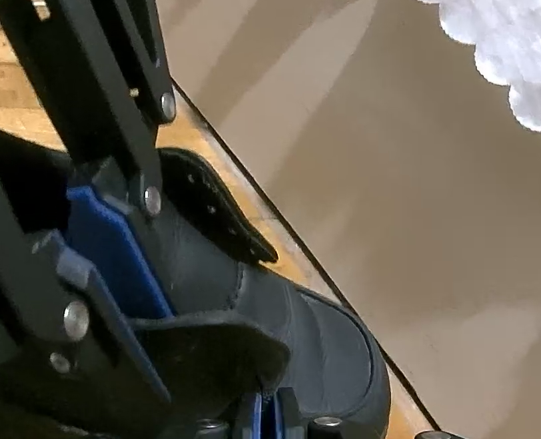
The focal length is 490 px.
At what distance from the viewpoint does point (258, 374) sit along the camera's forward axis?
14.5 cm

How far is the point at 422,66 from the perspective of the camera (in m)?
0.321

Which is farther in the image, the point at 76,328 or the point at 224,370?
the point at 224,370

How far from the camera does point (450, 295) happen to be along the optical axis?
315mm

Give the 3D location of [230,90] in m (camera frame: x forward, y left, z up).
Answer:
(0.442, 0.036, 0.119)

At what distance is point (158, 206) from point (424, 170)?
24.3 cm

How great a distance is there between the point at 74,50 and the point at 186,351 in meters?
0.081

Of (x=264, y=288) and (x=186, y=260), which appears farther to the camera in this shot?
(x=264, y=288)

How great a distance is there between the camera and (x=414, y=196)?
1.086 feet

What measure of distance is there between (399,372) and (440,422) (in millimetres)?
49

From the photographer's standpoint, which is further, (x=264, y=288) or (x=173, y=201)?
(x=264, y=288)

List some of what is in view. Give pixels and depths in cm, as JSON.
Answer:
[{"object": "shoe", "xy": [324, 348], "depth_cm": 21.0}]

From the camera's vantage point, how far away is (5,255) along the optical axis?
7.2 centimetres

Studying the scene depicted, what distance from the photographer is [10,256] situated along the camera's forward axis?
0.073 m

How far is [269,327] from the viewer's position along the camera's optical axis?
0.192 metres

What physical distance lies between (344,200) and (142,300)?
263 millimetres

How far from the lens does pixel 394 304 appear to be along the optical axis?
0.344 m

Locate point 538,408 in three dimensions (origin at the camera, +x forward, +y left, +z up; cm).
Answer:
(27.1, -17.5, -11.7)
